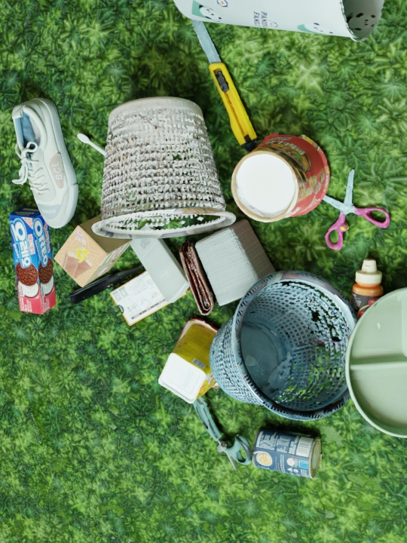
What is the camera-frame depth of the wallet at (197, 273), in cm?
119.9
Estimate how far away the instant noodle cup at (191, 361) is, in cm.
124.7
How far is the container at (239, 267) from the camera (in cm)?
116.6
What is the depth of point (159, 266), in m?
1.225
